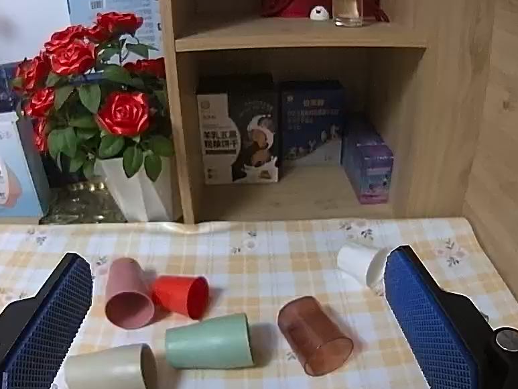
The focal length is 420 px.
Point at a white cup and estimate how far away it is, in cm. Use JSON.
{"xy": [358, 261], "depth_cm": 60.3}
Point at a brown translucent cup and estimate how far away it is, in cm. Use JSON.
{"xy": [313, 336], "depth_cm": 46.4}
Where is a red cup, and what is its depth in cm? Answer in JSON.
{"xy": [183, 296], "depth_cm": 54.9}
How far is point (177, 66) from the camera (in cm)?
65.1
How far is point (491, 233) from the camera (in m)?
0.633
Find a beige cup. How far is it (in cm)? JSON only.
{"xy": [110, 370], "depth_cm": 42.3}
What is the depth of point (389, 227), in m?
0.739
